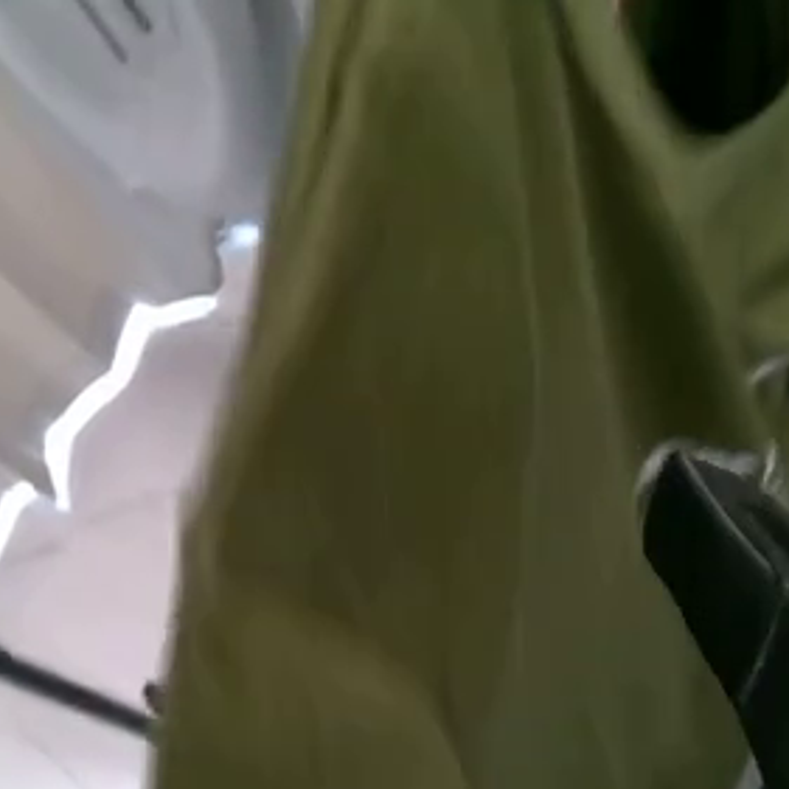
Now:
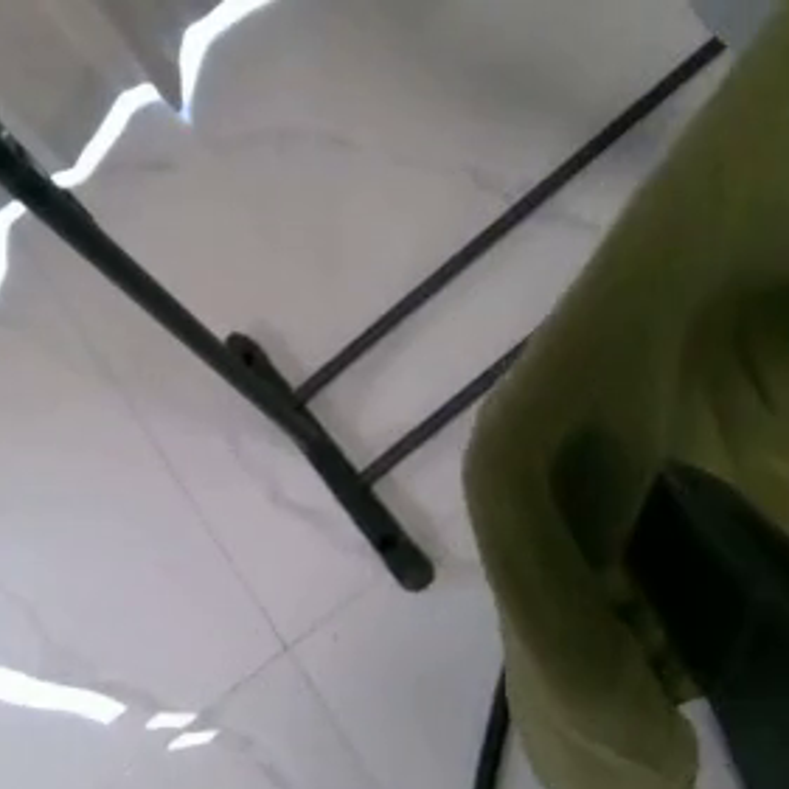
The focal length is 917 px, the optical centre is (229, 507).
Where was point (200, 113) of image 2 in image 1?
[76, 496]
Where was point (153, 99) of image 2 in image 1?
[31, 498]
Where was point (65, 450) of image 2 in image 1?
out of view
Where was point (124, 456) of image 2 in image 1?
out of view
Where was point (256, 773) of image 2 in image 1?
out of view
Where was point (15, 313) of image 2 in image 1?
out of view
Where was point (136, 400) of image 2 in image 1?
[74, 768]
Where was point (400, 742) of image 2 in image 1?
out of view
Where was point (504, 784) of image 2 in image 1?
out of view
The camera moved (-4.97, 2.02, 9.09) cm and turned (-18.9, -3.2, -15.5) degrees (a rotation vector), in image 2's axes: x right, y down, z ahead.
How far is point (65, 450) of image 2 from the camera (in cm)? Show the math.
Match in image 1: out of view, so can't triangulate
Depth by eye ~ 127.9 cm
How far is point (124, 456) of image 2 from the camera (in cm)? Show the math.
Match in image 1: out of view, so can't triangulate
Depth by eye ~ 123.0 cm
